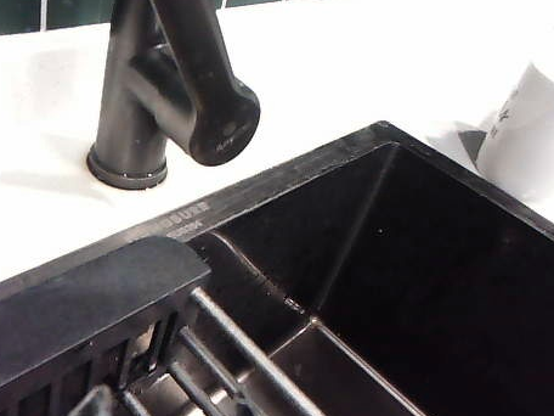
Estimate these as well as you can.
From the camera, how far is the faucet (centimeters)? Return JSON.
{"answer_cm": 25.4}
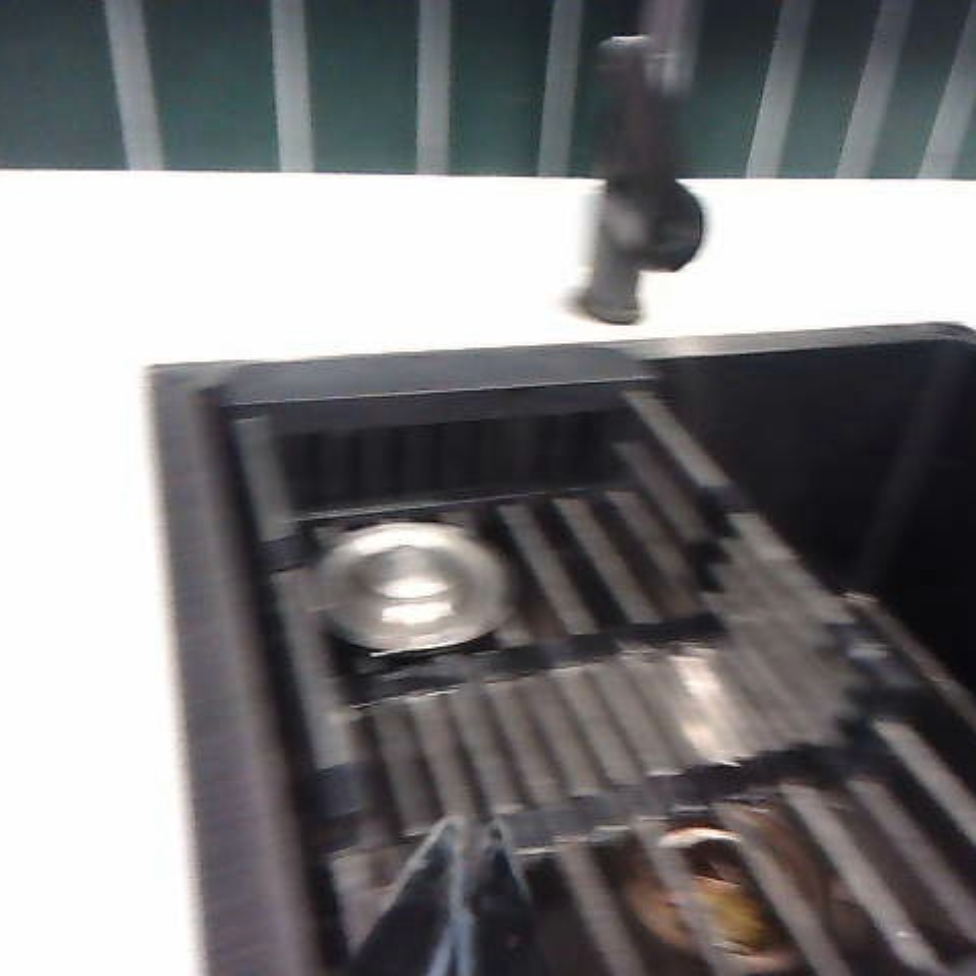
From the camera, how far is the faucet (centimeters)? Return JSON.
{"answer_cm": 45.3}
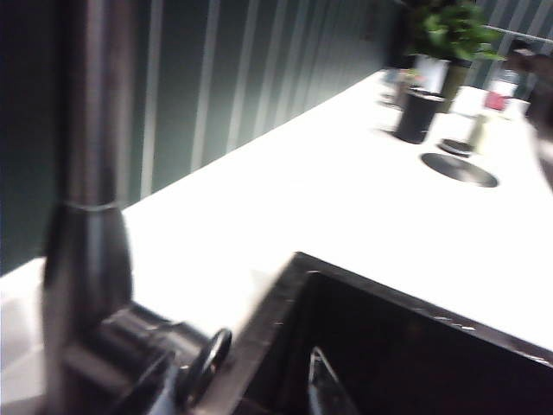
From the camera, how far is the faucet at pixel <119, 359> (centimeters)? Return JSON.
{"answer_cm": 16.4}
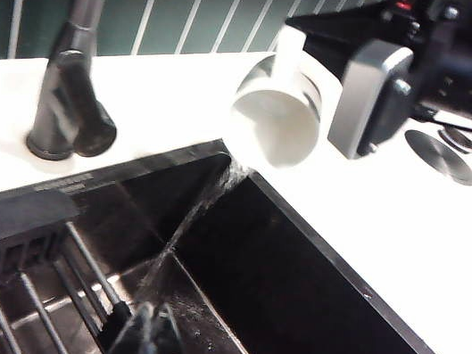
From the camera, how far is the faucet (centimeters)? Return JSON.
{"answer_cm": 33.6}
